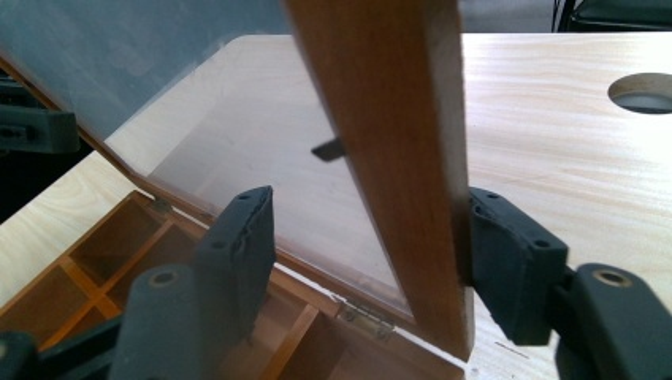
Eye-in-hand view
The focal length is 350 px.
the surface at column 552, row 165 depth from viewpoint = 0.23 m.
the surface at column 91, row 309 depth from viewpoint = 0.20 m.
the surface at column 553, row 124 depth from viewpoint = 0.25 m.
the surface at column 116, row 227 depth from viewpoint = 0.26 m.
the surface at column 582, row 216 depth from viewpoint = 0.20 m.
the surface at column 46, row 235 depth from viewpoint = 0.36 m.
